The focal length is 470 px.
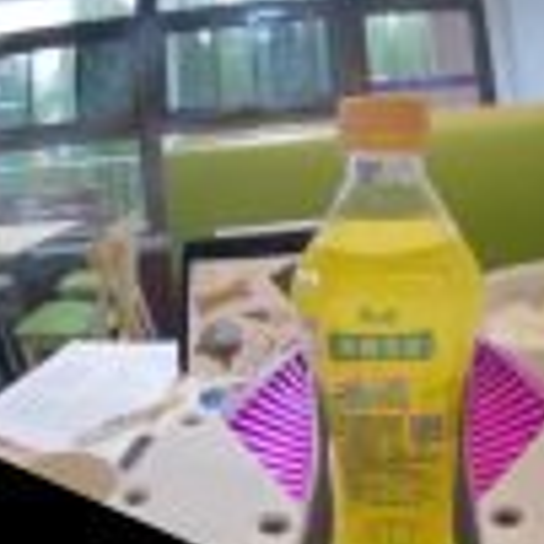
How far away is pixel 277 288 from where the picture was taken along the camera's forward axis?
0.56 m

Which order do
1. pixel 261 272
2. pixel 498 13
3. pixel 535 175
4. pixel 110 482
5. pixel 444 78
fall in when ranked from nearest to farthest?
pixel 110 482 < pixel 261 272 < pixel 535 175 < pixel 498 13 < pixel 444 78

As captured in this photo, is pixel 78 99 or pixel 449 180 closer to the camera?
pixel 449 180

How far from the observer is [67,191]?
3060 mm

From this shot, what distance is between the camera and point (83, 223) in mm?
3099

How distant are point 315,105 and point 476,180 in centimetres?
199.2

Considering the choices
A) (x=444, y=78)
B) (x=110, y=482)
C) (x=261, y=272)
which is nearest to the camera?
(x=110, y=482)

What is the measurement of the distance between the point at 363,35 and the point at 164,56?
1.33m

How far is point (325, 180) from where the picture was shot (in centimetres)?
112.3

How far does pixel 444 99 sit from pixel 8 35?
129.21 inches

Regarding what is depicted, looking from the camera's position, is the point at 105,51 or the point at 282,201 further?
the point at 105,51

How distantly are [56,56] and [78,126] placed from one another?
0.55 metres

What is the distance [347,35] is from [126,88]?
151.8 cm

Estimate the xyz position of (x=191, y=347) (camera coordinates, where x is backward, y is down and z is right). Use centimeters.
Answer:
(-55.0, 9.2, -9.8)

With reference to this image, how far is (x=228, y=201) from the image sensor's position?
1.18 m

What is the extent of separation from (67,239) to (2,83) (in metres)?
1.30

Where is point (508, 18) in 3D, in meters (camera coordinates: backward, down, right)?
(-2.272, -1.503, 1.399)

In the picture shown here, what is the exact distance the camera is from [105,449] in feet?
1.22

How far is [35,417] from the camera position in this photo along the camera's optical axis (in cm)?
43.2

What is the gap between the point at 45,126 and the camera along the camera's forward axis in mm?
2970

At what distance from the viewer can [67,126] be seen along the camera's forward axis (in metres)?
2.96

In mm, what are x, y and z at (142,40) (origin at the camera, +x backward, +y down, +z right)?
(-2790, -1448, -937)
